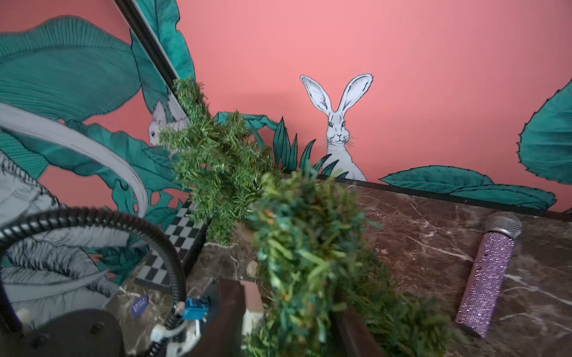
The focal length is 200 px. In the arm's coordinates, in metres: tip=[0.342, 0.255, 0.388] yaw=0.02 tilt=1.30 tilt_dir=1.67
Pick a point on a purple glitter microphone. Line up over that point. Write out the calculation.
Purple glitter microphone: pixel (485, 278)
Spot straight below the gripper: (284, 297)
Gap right in the image ≈ 0.273 m
Gap up in the image ≈ 0.119 m
Image right, in the arm's axes = (cos(yaw), sin(yaw)) = (cos(0.02), sin(0.02)) = (1.000, 0.020)
Image up, in the arm's axes = (-sin(yaw), cos(yaw)) = (-0.020, 1.000)
Move = gap right × image right + gap up × image up = 0.273 × (1.000, 0.020) + 0.119 × (-0.020, 1.000) = (0.271, 0.124) m
Goal = tip + move = (0.342, 0.255) + (0.271, 0.124) = (0.613, 0.379) m
Length of the move = √(0.271² + 0.124²) = 0.298 m
Lined up before the move (within 0.02 m)? 0.298 ≥ 0.02, so no
